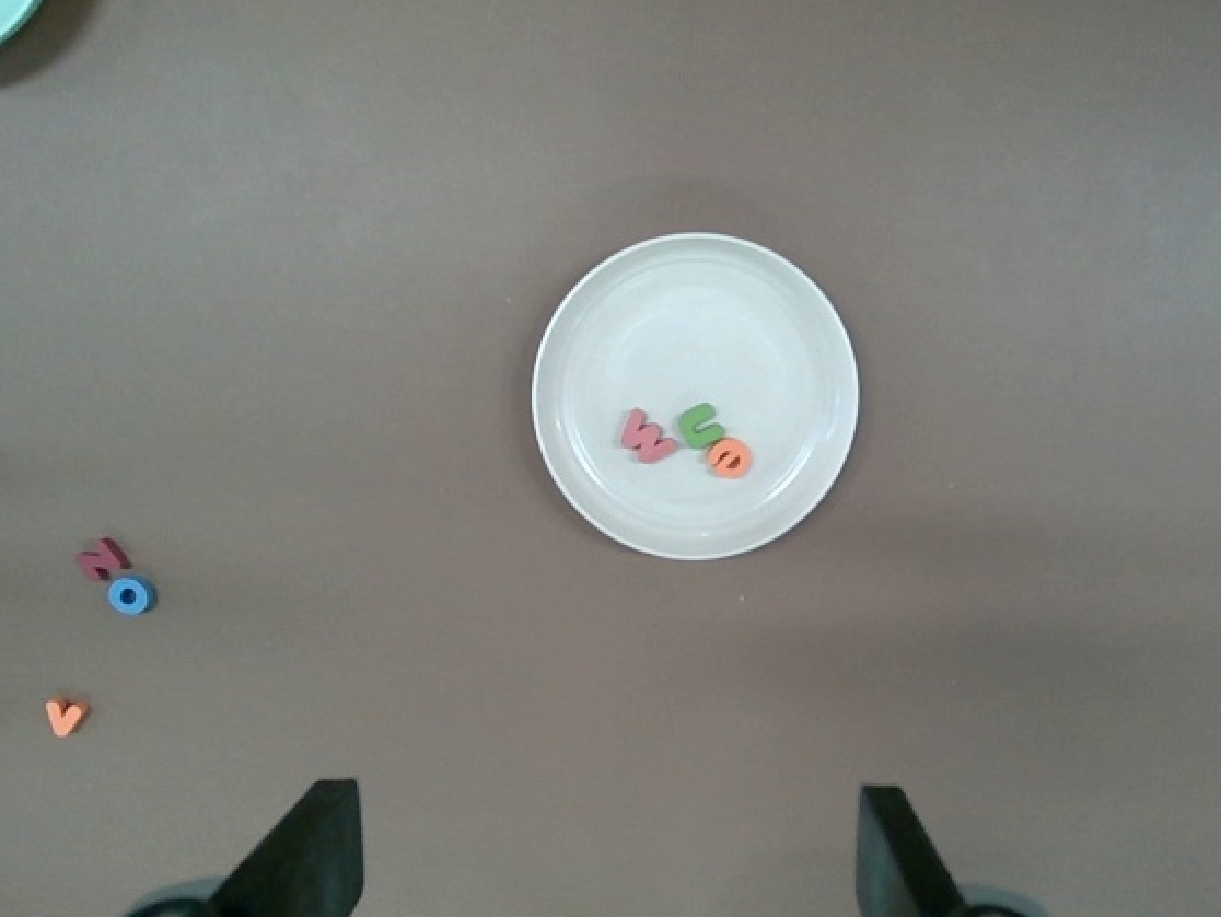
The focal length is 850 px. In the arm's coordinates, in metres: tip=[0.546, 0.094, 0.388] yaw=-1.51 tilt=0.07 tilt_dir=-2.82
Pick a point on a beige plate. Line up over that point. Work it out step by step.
Beige plate: pixel (690, 318)
Going straight down, the gripper lands at: (639, 481)
Offset right in the image ≈ 0.033 m
Offset up in the image ≈ 0.102 m
Image right, in the arm's axes = (cos(yaw), sin(yaw)) = (cos(-1.51), sin(-1.51)) = (0.061, -0.998)
Image up, in the arm's axes = (-sin(yaw), cos(yaw)) = (0.998, 0.061)
Move = offset right * image right + offset up * image up = 0.033 * (0.061, -0.998) + 0.102 * (0.998, 0.061) = (0.104, -0.027) m
New position = tip + move = (0.546, 0.094) + (0.104, -0.027) = (0.650, 0.067) m
Distance to move = sqrt(0.104^2 + (-0.027)^2) = 0.107 m
Lined up before the move (within 0.02 m)? 0.107 >= 0.02, so no
